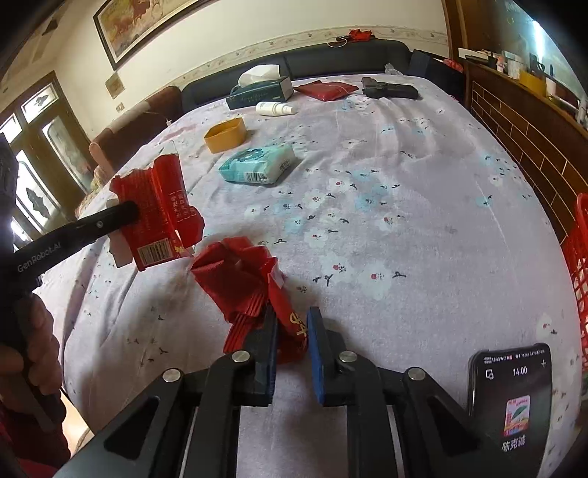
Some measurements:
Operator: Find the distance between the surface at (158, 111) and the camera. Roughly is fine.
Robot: The surface at (158, 111) sits about 137 centimeters away.
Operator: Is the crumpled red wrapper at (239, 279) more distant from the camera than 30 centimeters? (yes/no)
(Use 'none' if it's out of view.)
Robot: No.
